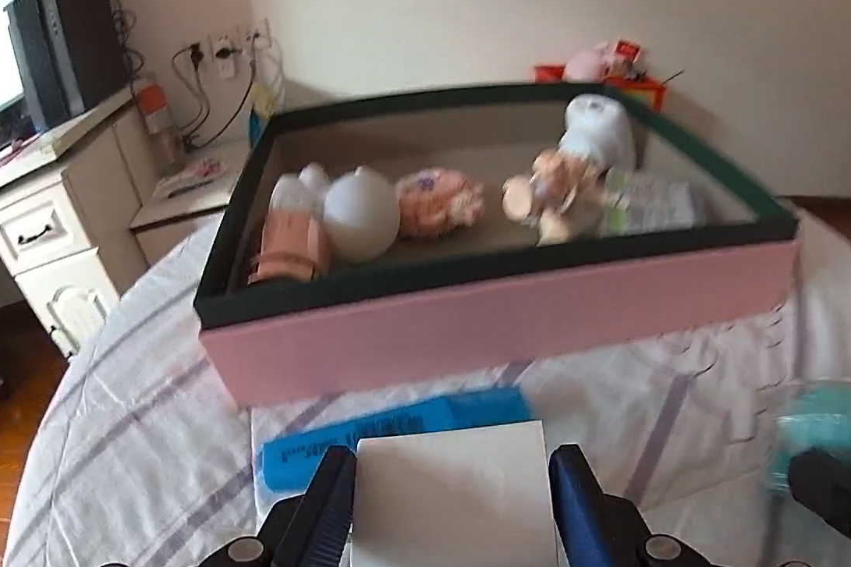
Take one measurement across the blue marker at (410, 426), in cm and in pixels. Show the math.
Physical size ≈ 10.2 cm
Edge pixels: (262, 473), (520, 393)
Size in the image = √((520 − 262)² + (473 − 393)²) = 270 px
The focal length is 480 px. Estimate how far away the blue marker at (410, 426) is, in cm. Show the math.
Distance from the camera = focal length × physical size ÷ size in the image = 480 × 10.2 ÷ 270 = 18.1 cm
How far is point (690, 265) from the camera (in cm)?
19.0
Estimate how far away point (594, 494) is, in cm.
9.1
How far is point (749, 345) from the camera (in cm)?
20.5
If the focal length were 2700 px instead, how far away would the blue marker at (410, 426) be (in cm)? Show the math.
Distance from the camera = focal length × physical size ÷ size in the image = 2700 × 10.2 ÷ 270 = 102.0 cm
